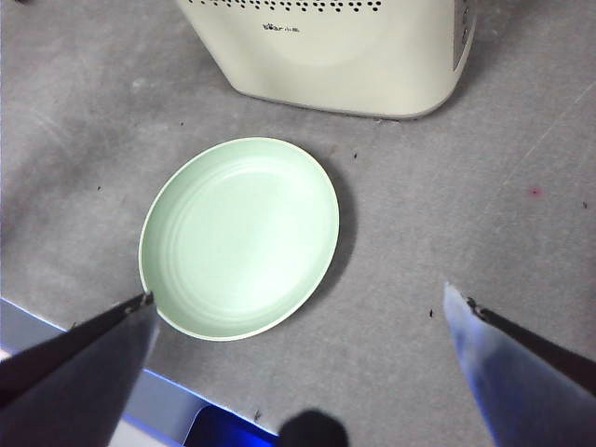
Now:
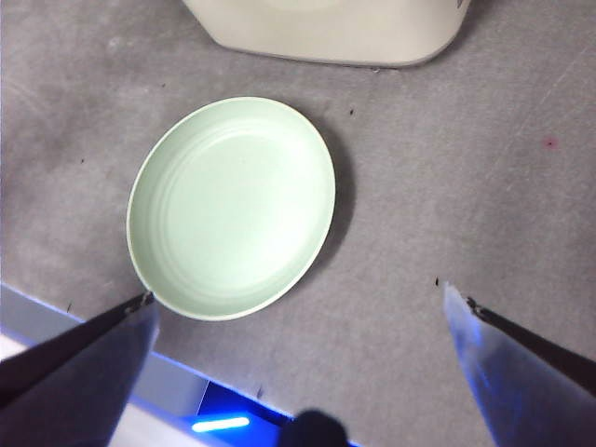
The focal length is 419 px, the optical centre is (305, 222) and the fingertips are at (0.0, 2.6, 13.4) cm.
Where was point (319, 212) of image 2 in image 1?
[322, 244]
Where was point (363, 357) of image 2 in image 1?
[360, 382]
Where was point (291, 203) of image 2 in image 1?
[296, 235]
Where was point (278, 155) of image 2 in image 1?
[286, 191]
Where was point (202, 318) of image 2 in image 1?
[205, 339]
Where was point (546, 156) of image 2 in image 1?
[531, 203]
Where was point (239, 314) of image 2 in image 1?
[241, 336]
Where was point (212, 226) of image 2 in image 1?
[220, 253]
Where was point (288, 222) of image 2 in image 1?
[292, 252]
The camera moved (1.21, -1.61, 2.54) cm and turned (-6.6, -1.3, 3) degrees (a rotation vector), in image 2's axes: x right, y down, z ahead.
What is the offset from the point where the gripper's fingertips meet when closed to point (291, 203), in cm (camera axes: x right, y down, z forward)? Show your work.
In image 1: (296, 235)
Lens distortion: small
With the camera's turn undone = (296, 235) rotated by (6.6, 1.3, -3) degrees = (305, 187)
Disparity in y = 187 − 203 = -16 px
Pixels from centre = 187 − 222 = -35 px
Depth = (focal length × move down − pixels from centre × move ahead) / disparity = (419 × (-1.61) − (-35) × 2.54) / (-16) = (-674.59 − (-88.9)) / (-16) = -585.69 / (-16) = 36.6 cm
Right of the camera = (x − centre x) × depth / focal length = (291 − 305) × 36.6 / 419 = -1.2 cm
Down from the camera = (y − centre y) × depth / focal length = (203 − 222) × 36.6 / 419 = -1.7 cm
From the fingertips = (right, down, depth) − fingertips = (-1.2, -1.7, 36.6) − (0.0, 2.6, 13.4) = (-1.2, -4.3, 23.2) cm
Between the fingers? no
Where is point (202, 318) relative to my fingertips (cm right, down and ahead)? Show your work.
In image 1: (205, 339)
Lens distortion: small
With the camera's turn undone = (205, 339) rotated by (6.6, 1.3, -3) degrees = (222, 293)
Disparity in y = 293 − 318 = -25 px
Pixels from centre = 293 − 222 = 71 px
Depth = (focal length × move down − pixels from centre × move ahead) / disparity = (419 × (-1.61) − 71 × 2.54) / (-25) = (-674.59 − 180.34) / (-25) = -854.93 / (-25) = 34.2 cm
Right of the camera = (x − centre x) × depth / focal length = (202 − 305) × 34.2 / 419 = -8.4 cm
Down from the camera = (y − centre y) × depth / focal length = (318 − 222) × 34.2 / 419 = 7.8 cm
From the fingertips = (right, down, depth) − fingertips = (-8.4, 7.8, 34.2) − (0.0, 2.6, 13.4) = (-8.4, 5.2, 20.8) cm
Between the fingers? no
